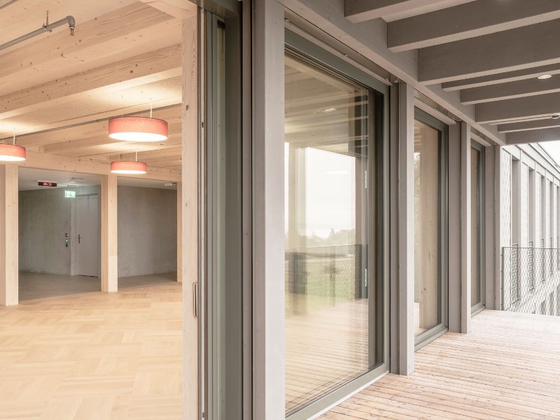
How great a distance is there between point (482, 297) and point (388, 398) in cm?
471

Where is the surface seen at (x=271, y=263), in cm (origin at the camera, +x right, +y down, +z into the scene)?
(-5, 30, 262)

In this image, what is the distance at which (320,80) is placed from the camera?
11.5 ft

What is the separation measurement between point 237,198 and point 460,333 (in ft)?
14.7

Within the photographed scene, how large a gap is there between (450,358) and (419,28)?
3193 millimetres

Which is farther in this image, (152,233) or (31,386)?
(152,233)

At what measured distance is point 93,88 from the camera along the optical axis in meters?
4.73

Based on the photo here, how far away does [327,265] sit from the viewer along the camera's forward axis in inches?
140

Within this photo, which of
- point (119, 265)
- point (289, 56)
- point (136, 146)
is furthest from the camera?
point (119, 265)

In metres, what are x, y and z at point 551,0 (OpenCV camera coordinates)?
(1.81, -1.40, 3.17)

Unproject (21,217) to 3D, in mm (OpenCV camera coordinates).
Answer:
(-8528, 259, 15226)

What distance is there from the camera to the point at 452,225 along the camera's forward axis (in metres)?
6.10

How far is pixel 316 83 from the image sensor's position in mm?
3449

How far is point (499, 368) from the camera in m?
4.45

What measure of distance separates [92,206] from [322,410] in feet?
38.2

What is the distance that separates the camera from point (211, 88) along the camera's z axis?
2583 mm

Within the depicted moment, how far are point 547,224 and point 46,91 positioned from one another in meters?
14.4

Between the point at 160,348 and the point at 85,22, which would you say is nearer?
the point at 85,22

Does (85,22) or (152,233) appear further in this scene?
(152,233)

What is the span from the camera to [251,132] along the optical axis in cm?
265

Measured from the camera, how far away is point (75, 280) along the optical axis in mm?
12486

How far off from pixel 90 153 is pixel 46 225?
21.6 ft

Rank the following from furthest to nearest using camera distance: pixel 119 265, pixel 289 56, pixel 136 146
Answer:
pixel 119 265 → pixel 136 146 → pixel 289 56
